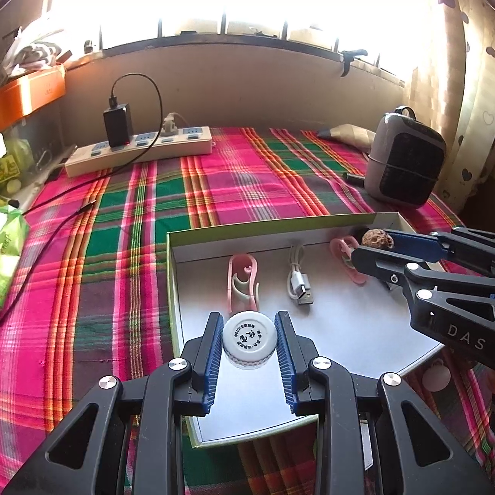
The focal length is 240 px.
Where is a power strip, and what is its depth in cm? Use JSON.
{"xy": [138, 148], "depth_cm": 30.2}
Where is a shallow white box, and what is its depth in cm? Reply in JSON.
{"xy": [328, 331], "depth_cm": 16.4}
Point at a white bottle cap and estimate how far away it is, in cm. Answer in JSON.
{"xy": [249, 340], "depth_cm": 10.6}
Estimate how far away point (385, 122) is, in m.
0.225
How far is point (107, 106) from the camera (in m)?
0.372
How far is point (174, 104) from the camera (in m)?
0.424
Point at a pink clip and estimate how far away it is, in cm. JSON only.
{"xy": [243, 280], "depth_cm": 17.5}
